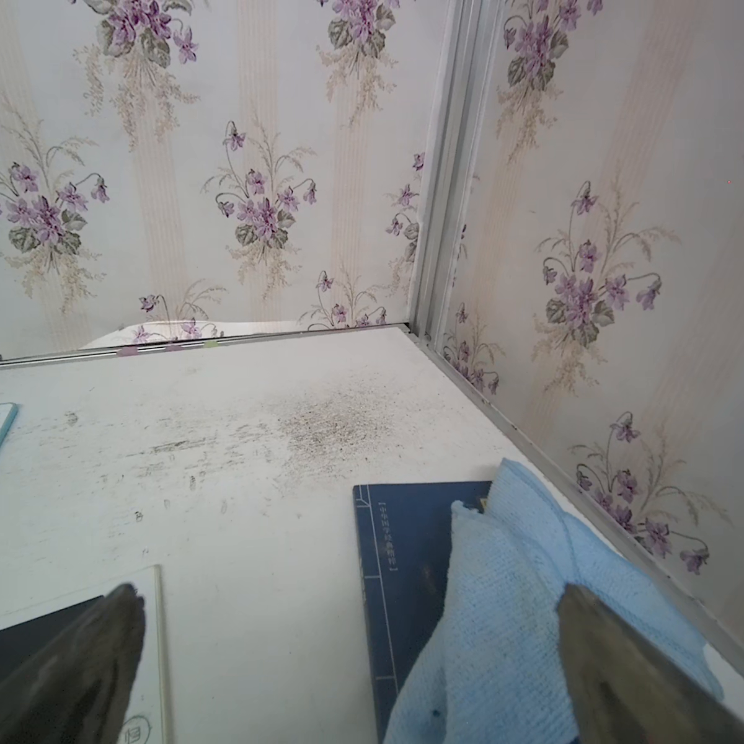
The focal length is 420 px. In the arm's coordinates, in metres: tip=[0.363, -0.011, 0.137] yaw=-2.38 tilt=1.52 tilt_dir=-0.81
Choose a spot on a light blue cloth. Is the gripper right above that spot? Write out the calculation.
Light blue cloth: pixel (503, 581)
Going straight down, the gripper lands: below the picture
Gap right in the picture ≈ 0.076 m
Gap up in the picture ≈ 0.063 m
Picture right, in the arm's axes = (cos(yaw), sin(yaw)) = (cos(-2.38), sin(-2.38)) = (-0.724, -0.690)
Picture up, in the arm's axes = (-sin(yaw), cos(yaw)) = (0.690, -0.724)
Move = gap right × picture right + gap up × picture up = 0.076 × (-0.724, -0.690) + 0.063 × (0.690, -0.724) = (-0.012, -0.098) m
Target = tip + move = (0.363, -0.011) + (-0.012, -0.098) = (0.351, -0.109) m
Distance to move = √((-0.012)² + (-0.098)²) = 0.099 m
Lined up (within 0.02 m)? 0.099 ≥ 0.02, so no
